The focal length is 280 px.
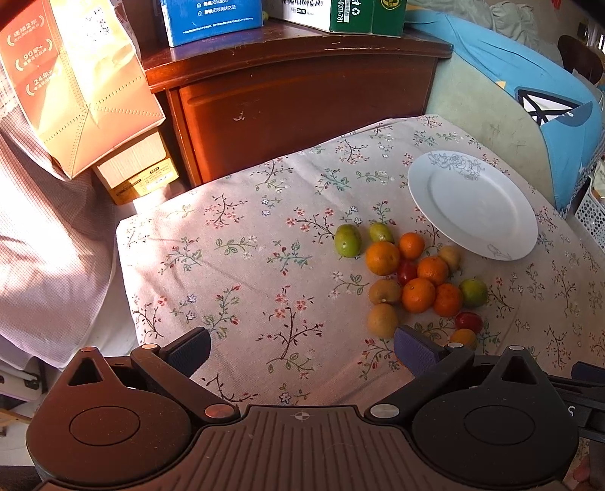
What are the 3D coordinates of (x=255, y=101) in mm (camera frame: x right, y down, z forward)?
(-59, -195, 301)

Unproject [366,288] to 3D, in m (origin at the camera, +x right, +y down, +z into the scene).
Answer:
(0.060, 0.026, 0.263)

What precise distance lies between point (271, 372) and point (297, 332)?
0.04 m

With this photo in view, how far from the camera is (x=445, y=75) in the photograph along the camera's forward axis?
0.39 metres

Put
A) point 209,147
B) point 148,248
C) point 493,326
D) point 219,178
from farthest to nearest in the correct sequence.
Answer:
1. point 219,178
2. point 209,147
3. point 148,248
4. point 493,326

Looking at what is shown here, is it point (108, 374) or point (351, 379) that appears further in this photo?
point (351, 379)

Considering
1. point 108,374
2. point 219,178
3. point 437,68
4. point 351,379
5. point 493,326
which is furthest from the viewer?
point 437,68

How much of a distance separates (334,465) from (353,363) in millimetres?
185

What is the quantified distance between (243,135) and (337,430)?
0.35m

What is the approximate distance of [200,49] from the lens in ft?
0.74

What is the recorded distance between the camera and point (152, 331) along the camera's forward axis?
0.23m

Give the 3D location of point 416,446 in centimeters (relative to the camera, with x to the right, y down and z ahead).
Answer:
(2.4, 3.9, 4.7)

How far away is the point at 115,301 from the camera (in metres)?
0.45

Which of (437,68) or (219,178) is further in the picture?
(437,68)

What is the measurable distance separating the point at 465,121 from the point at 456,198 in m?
0.22

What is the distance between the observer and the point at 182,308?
0.795ft

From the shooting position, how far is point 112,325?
0.47 metres

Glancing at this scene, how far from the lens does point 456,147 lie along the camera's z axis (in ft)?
1.31

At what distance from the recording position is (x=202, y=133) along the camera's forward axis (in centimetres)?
30.0

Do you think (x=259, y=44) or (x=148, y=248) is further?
(x=148, y=248)

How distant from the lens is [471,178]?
0.35 m

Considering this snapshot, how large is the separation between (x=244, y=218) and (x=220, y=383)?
0.592 feet

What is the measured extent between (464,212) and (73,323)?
63.4 centimetres
